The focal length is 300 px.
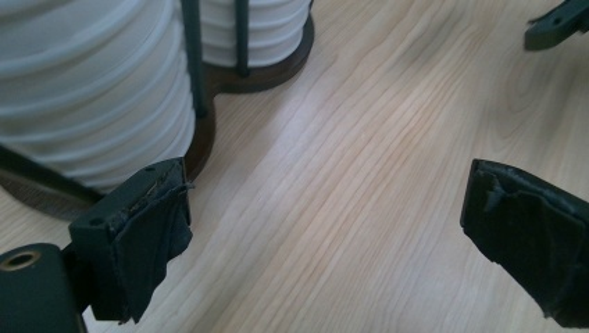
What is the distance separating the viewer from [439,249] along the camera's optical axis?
0.562ft

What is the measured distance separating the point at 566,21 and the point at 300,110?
0.453ft

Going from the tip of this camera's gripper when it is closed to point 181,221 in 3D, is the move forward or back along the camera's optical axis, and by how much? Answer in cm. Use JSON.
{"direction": "back", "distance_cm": 2.5}

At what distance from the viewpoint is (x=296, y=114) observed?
19.0cm

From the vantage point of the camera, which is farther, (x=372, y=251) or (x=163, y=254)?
(x=372, y=251)

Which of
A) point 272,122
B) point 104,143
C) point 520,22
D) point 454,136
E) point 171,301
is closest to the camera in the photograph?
point 104,143

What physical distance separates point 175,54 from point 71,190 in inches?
2.51

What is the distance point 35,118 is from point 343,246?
13.7cm

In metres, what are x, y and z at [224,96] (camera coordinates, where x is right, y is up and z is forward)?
(-0.043, 0.043, 0.185)

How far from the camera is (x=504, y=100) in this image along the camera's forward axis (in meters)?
0.23

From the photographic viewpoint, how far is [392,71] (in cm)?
22.1

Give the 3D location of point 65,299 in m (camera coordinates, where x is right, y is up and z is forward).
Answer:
(-0.038, -0.022, 0.049)

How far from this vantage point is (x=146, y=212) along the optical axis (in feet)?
0.23

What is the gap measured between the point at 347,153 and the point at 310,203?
0.04 metres

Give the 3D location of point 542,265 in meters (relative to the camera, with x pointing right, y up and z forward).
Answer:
(0.057, -0.023, 0.069)

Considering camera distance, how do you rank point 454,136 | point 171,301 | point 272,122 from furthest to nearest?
point 454,136, point 272,122, point 171,301

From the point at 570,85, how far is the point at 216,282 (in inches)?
12.49

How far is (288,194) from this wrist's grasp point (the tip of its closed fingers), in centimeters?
5.6

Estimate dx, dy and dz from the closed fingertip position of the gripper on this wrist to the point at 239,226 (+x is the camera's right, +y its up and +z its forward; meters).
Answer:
(-0.038, -0.024, 0.042)

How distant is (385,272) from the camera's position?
0.525 feet

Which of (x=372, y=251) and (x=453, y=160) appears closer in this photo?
(x=372, y=251)

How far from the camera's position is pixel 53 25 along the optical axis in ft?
0.20

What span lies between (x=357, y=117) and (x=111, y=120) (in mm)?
144

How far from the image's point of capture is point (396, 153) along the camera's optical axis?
0.19 metres

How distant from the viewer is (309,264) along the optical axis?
0.15 m

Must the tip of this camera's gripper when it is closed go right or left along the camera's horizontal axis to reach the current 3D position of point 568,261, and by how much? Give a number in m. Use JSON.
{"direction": "right", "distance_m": 0.048}

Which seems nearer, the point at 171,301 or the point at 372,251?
the point at 171,301
